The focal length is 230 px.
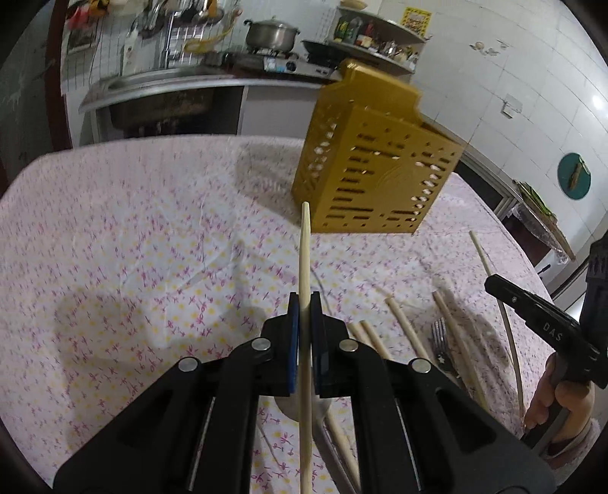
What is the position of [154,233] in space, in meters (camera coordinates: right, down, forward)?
(-0.133, -0.008, 0.180)

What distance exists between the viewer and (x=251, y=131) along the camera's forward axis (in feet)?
3.183

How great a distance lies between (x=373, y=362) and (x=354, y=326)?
108 millimetres

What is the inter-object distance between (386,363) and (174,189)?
24.9 cm

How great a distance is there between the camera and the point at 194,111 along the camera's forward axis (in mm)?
738

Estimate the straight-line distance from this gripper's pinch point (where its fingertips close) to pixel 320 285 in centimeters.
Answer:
6.2

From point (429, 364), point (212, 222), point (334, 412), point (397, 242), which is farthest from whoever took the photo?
point (397, 242)

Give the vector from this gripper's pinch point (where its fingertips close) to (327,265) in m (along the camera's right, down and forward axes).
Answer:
(0.021, -0.014, 0.076)

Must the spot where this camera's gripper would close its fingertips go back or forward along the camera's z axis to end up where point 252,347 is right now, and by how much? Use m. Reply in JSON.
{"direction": "back", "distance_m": 0.054}

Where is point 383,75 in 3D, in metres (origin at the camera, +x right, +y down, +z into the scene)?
(0.086, -0.179, 0.195)

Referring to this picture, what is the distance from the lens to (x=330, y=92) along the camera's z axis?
0.559ft

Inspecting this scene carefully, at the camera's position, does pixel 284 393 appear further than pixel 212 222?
No

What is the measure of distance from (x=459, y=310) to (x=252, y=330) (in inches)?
8.45

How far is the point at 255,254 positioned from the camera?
19.6 centimetres

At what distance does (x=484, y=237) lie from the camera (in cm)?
33.6

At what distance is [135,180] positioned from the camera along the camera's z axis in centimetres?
21.8

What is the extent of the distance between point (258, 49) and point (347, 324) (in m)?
1.197

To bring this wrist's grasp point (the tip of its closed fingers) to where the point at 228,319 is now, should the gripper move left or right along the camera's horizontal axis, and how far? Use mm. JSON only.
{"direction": "left", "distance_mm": 52}

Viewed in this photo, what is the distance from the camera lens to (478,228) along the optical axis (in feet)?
1.164

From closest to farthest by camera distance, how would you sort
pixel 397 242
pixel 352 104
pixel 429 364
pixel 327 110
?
pixel 429 364 → pixel 352 104 → pixel 327 110 → pixel 397 242

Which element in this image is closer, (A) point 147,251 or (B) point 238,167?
(A) point 147,251

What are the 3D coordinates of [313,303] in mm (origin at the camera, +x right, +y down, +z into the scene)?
(5, 29, 109)

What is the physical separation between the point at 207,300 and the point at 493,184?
1.370 m

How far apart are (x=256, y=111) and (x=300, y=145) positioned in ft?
2.321

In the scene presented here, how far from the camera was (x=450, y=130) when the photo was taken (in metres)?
1.415

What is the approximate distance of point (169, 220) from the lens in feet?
0.635

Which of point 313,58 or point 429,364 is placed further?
point 313,58
